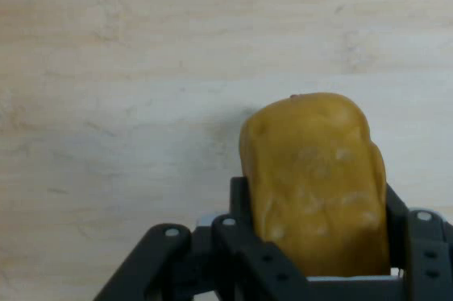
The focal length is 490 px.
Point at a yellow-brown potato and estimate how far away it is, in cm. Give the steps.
Pixel: (313, 168)
Opposite edges: (250, 189), (385, 181)
Span in pixels = √((385 − 250)² + (189 − 181)²) = 135 px
Actual span ≈ 4.4 cm
Distance = focal length × actual span / span in pixels = 490 × 4.4 / 135 = 16.0 cm
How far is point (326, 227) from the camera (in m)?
0.148
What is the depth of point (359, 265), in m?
0.148
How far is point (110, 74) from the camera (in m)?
0.247
